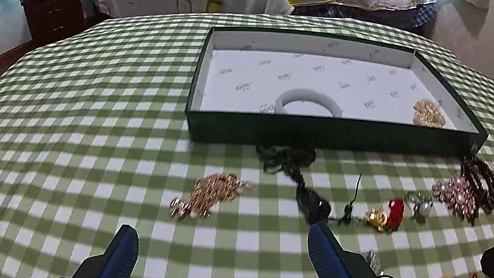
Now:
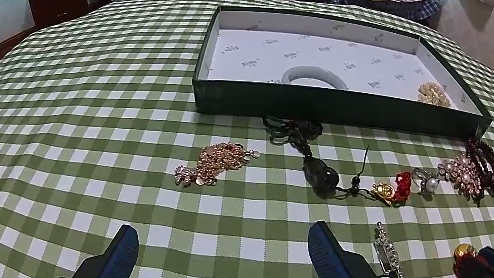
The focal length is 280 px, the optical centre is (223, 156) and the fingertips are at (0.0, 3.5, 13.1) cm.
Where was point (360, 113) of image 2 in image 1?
[353, 138]
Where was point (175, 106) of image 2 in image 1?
[169, 135]
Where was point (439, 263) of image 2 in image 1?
out of view
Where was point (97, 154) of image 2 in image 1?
[93, 185]
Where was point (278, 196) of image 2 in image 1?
[270, 227]
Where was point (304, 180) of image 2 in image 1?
[297, 209]
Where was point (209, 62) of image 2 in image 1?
[203, 86]
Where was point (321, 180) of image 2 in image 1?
[313, 210]
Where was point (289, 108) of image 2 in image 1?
[282, 135]
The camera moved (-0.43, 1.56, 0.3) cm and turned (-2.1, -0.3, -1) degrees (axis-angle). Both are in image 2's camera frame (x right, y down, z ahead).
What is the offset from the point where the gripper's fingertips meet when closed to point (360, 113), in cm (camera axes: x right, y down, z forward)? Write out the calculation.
Same point in image 1: (353, 138)
Lens distortion: too large to triangulate
Depth by eye: about 22.5 cm
Right of the camera: about 12.1 cm
Down from the camera: about -3.8 cm
From the fingertips = (right, down, depth) - fingertips = (12.1, -3.8, 22.5) - (0.0, 3.5, 13.1) = (12.1, -7.3, 9.4) cm
Between the fingers? no
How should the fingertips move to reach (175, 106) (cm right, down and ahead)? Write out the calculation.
Same point in image 1: (169, 135)
Lens distortion: small
Without the rotation = (169, 135) rotated by (2.1, 0.3, 1) degrees = (171, 124)
Disparity in y = 124 - 106 = 18 px
Pixels from centre = 124 - 156 = -32 px
Depth = (focal length * move down - pixels from centre * move ahead) / disparity = (280 * 1.56 - (-32) * 0.3) / 18 = (436.8 - (-9.6)) / 18 = 446.4 / 18 = 24.8 cm
Right of the camera = (x - centre x) * depth / focal length = (175 - 223) * 24.8 / 280 = -4.3 cm
Down from the camera = (y - centre y) * depth / focal length = (106 - 156) * 24.8 / 280 = -4.4 cm
From the fingertips = (right, down, depth) - fingertips = (-4.3, -4.4, 24.8) - (0.0, 3.5, 13.1) = (-4.3, -7.9, 11.7) cm
Between the fingers? no
